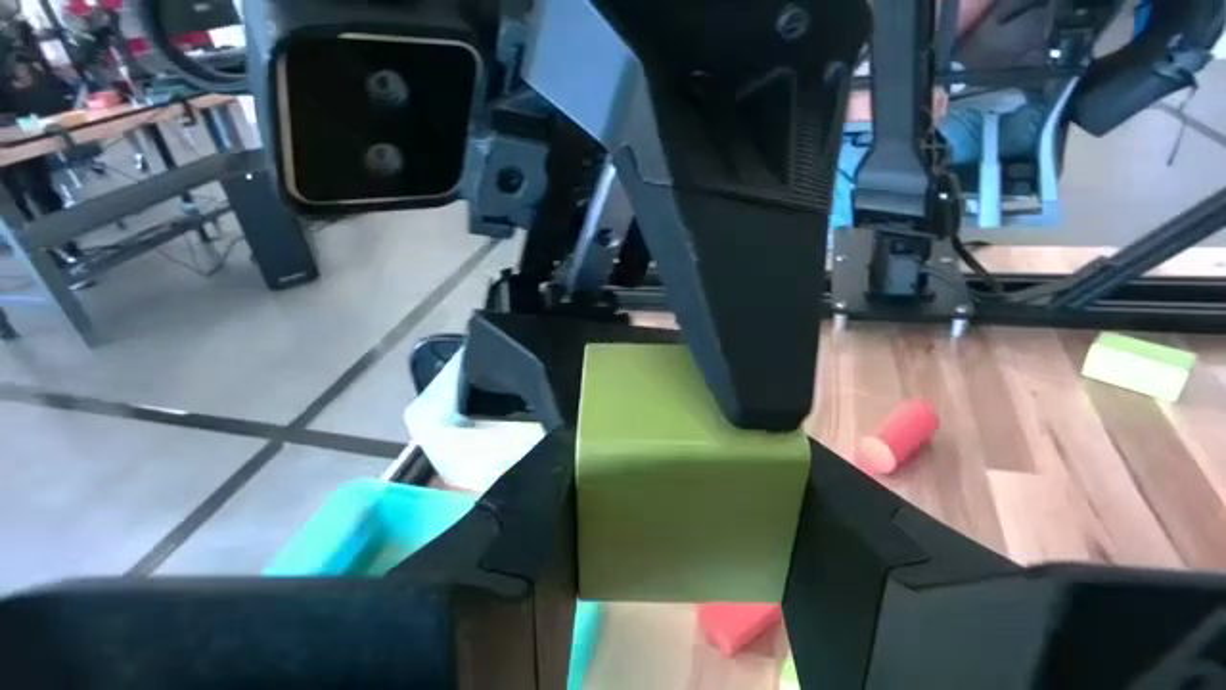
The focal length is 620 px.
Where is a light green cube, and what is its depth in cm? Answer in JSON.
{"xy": [686, 482], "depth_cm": 8.6}
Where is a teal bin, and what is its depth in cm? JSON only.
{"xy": [380, 518], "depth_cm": 42.0}
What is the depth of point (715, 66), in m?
0.103
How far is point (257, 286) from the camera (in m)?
3.281
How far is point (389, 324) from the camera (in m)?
2.744
